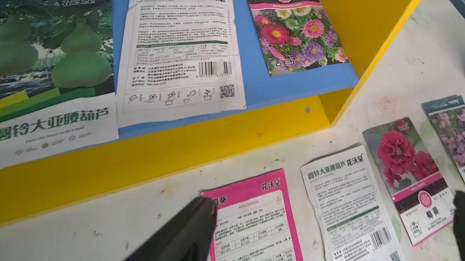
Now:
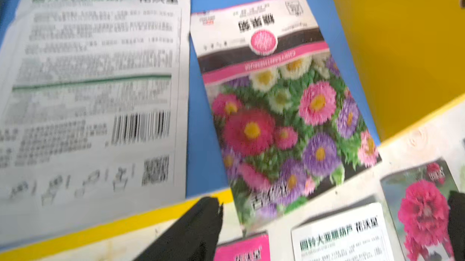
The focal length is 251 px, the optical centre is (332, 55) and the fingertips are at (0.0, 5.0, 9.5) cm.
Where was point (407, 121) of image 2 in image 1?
[371, 54]
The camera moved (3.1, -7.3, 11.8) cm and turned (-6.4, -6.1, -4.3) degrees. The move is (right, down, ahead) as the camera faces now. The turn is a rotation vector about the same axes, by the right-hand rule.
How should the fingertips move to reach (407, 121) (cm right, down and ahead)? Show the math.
Same point in image 1: (371, 54)
Lens distortion: small
With the camera's turn undone = (371, 54) rotated by (6.4, 6.1, 4.3) degrees = (400, 30)
Parallax in y = 30 - 121 = -91 px
Pixels from centre = 30 - 55 = -25 px
Depth = (focal length × move down - pixels from centre × move ahead) / parallax = (251 × (-7.3) - (-25) × 11.8) / (-91) = (-1832.3 - (-295)) / (-91) = -1537.3 / (-91) = 16.9 cm
Right of the camera ≈ 5.1 cm
Down from the camera ≈ 4.1 cm
Offset = (right, down, depth) - fingertips = (5.1, 4.1, 16.9) - (0.0, 5.0, 9.5) = (5.1, -0.9, 7.4) cm
If I closed now, would that point be between the fingertips? no
